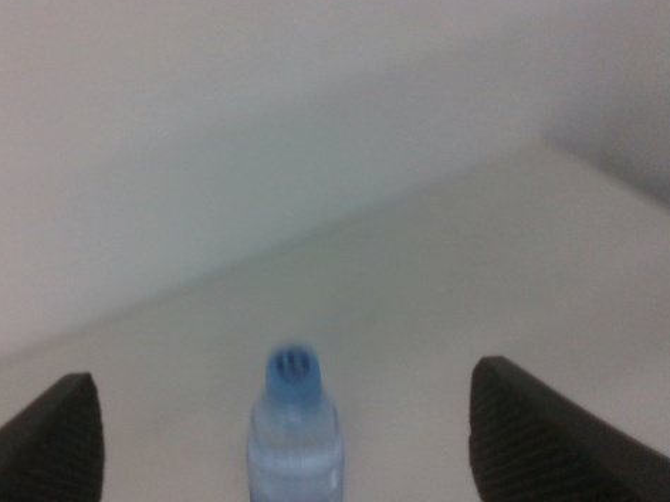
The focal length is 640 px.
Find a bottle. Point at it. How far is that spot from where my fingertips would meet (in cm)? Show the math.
Where the fingertips would meet: at (298, 404), depth ~ 11.9 cm
Bottle: at (294, 447), depth ~ 37.5 cm
Forward = object depth - fingertip depth = 37.5 - 11.9 = 25.6 cm
Right of the fingertips ~ 0.6 cm
Down from the fingertips ~ 8.7 cm
Straight-line distance = sqrt(forward**2 + right**2 + down**2) = sqrt(25.6**2 + 0.6**2 + 8.7**2) = 27.0 cm
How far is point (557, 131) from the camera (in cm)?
82.8
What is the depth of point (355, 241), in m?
0.72
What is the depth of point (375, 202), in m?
0.73
